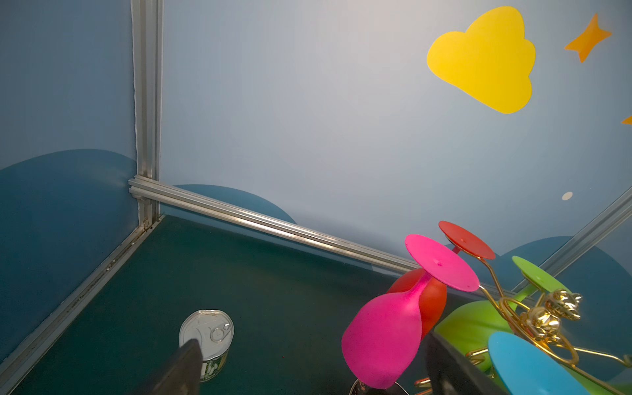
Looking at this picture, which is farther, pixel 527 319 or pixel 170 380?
pixel 527 319

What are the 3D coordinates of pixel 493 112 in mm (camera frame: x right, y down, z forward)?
(391, -214, 476)

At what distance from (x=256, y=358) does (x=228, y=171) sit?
36.5cm

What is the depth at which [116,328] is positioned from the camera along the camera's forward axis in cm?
32.7

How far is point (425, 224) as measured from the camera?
0.63 meters

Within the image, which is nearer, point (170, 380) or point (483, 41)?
point (170, 380)

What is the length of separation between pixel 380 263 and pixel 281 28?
54.9 cm

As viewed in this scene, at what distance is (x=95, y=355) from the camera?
0.30 meters

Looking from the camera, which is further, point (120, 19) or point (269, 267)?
point (269, 267)

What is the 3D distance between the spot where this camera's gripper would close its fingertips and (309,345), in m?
0.37

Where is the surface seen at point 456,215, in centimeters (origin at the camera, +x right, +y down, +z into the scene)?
(40.3, -1.1, 61.4)

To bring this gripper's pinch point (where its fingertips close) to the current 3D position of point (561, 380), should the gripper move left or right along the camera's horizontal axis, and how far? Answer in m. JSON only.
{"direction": "right", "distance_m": 0.164}

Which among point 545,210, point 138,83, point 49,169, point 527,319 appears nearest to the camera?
point 527,319

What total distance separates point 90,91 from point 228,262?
347 millimetres

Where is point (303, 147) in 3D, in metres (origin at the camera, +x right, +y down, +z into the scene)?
(-0.017, -0.149, 0.496)

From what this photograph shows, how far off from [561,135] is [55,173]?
0.96m

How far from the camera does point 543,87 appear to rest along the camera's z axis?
0.45 m

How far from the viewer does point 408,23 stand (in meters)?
0.39

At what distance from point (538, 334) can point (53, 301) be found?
23.66 inches

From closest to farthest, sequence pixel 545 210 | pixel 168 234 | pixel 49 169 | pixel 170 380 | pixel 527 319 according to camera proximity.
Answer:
1. pixel 170 380
2. pixel 527 319
3. pixel 49 169
4. pixel 168 234
5. pixel 545 210

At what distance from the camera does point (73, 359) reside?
11.21 inches

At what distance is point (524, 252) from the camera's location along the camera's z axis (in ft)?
2.29

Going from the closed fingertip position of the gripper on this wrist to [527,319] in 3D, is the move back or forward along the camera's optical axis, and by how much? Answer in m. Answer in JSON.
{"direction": "forward", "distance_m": 0.117}

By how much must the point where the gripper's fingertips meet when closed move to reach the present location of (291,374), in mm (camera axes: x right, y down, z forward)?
(-32, 191, 280)

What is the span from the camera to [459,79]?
1.446ft

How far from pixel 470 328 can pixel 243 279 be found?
15.93 inches

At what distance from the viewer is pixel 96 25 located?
12.45 inches
